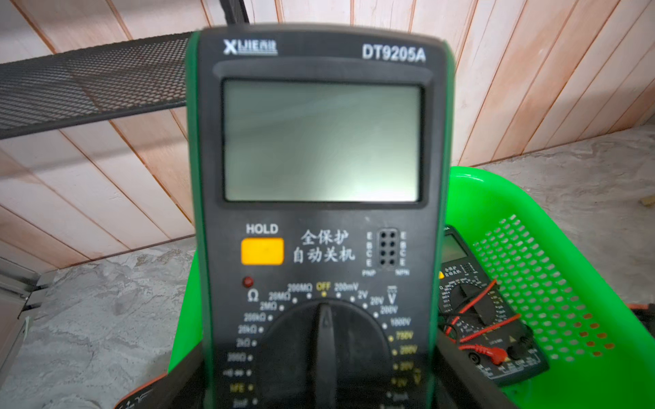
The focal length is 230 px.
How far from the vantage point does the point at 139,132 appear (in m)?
0.267

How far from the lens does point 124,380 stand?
0.271 meters

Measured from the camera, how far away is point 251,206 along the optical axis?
0.233 ft

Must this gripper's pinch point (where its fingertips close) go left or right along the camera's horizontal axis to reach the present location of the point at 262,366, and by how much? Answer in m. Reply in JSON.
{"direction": "left", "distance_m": 0.019}

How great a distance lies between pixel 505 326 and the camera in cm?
23.1

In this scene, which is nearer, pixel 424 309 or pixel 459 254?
pixel 424 309

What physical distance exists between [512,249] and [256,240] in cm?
30.4

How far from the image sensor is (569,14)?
28.0cm

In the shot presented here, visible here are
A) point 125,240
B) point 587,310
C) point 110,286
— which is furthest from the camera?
point 125,240

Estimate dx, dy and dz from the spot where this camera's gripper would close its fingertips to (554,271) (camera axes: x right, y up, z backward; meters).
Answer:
(0.223, -0.005, -0.125)

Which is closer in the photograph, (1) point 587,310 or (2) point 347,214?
(2) point 347,214

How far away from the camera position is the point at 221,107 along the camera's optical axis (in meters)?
0.068

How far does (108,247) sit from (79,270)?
0.046 metres

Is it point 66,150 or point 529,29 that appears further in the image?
point 529,29

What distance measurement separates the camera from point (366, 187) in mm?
73

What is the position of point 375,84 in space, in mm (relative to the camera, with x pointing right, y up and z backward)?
(17, 36, -71)

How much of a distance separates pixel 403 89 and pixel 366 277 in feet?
0.188

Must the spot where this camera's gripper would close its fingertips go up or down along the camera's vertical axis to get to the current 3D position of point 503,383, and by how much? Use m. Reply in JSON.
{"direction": "down", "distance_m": 0.099}

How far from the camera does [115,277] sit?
1.149 feet

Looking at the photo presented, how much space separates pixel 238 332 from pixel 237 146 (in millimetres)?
54

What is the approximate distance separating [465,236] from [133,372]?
0.451 meters

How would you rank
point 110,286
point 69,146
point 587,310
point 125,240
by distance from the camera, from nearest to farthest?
point 587,310 < point 69,146 < point 110,286 < point 125,240

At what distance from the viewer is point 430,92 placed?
72mm

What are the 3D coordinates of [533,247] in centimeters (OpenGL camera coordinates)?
(22.0, -3.7, -23.8)

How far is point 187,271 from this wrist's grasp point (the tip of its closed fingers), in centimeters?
32.4

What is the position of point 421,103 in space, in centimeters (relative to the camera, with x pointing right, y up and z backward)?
(3.2, 3.2, -7.3)

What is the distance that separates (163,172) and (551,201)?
581mm
